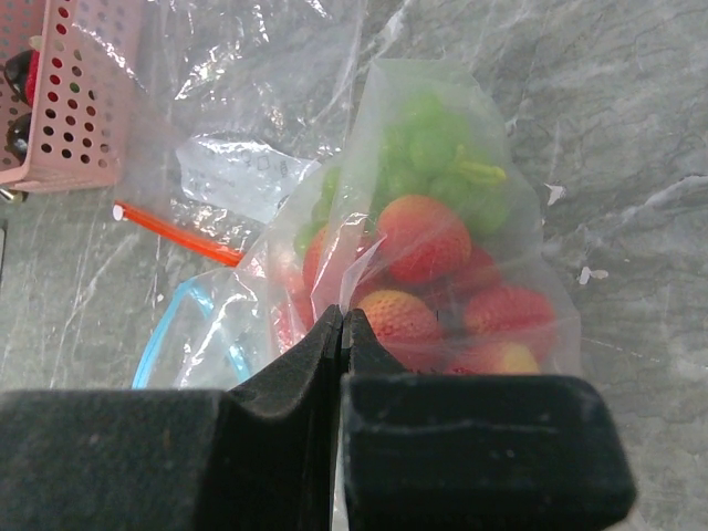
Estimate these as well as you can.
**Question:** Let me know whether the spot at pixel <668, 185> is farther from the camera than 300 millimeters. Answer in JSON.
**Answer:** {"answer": false}

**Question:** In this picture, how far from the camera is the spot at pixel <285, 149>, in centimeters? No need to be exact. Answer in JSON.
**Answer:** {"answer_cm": 31}

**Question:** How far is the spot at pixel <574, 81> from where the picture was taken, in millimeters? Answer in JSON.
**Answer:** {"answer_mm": 206}

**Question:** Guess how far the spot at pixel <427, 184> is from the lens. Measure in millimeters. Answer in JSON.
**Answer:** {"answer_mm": 211}

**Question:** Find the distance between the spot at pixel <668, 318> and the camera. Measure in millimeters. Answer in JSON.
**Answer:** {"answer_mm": 178}

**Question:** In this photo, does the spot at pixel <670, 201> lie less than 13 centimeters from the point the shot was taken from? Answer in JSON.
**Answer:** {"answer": false}

